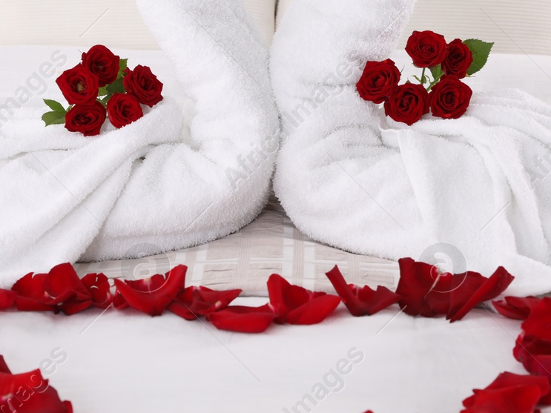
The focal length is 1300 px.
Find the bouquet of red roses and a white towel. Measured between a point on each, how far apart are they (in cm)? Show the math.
Bouquet of red roses: at (430, 81), depth ~ 136.7 cm
White towel: at (484, 153), depth ~ 123.1 cm
Gap in the image plane ~ 8.2 cm
Depth gap = 136.7 - 123.1 = 13.6 cm
Total distance = sqrt(gap in the image plane**2 + depth gap**2) = sqrt(8.2**2 + 13.6**2) = 15.9 cm
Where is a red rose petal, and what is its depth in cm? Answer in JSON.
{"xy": [13, 404], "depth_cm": 95.6}
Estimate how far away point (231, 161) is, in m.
1.243
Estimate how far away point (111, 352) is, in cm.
104.8
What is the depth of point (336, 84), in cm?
128.1
